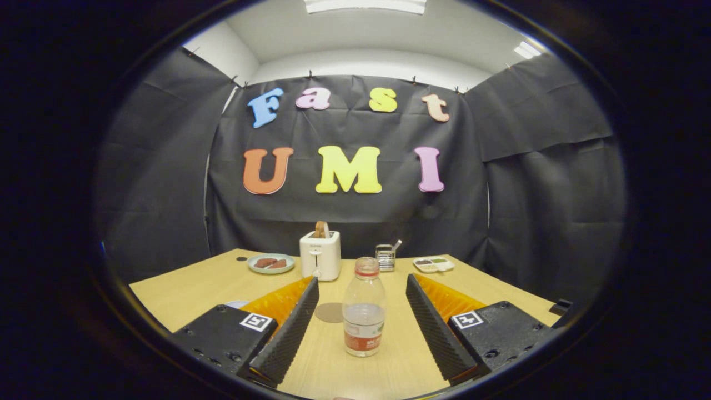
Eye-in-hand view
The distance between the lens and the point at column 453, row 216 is 0.96 metres.
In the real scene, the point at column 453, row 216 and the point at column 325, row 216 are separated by 0.72 metres, point to point.
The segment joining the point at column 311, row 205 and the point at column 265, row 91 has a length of 1.11 metres.
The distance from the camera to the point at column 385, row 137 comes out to 0.99 metres.
